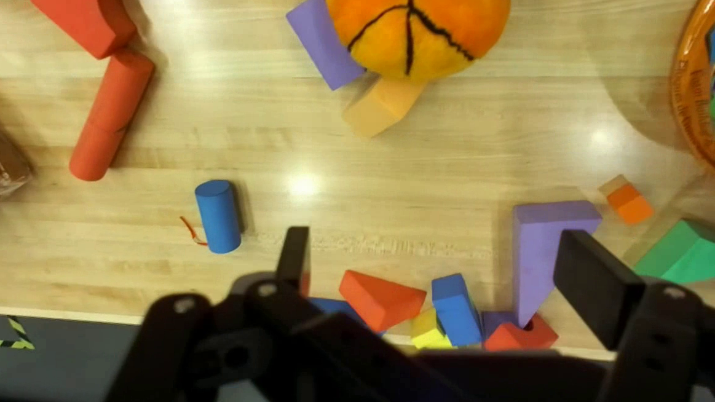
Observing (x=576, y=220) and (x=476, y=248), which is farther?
(x=476, y=248)

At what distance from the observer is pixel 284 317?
0.103m

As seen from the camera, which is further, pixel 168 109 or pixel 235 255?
pixel 235 255

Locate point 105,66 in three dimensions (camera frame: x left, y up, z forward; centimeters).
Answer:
(25.7, 13.8, 45.5)

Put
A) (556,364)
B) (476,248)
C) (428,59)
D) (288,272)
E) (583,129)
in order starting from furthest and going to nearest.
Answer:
(476,248) → (583,129) → (428,59) → (288,272) → (556,364)

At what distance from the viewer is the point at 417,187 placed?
18.99 inches

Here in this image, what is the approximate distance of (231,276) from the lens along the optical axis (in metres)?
0.581

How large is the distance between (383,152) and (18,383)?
304.0 cm

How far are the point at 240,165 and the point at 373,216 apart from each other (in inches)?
6.25

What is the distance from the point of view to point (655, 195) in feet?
1.490

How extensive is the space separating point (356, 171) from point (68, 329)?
7.786 ft

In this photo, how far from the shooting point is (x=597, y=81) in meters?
0.406

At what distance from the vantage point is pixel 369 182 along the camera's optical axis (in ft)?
1.595

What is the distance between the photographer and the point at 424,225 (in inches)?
19.90

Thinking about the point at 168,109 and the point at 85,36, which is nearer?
the point at 85,36

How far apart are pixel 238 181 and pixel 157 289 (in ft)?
0.731

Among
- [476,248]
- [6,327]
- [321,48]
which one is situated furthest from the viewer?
[6,327]

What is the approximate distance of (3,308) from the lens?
0.676 metres

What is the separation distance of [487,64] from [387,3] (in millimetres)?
149

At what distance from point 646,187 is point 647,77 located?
113 millimetres

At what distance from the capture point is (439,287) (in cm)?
52.4

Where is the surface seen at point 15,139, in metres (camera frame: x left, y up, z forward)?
(0.395, 0.071, 0.514)

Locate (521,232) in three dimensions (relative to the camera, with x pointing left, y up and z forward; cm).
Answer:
(-16.2, -3.1, 45.1)
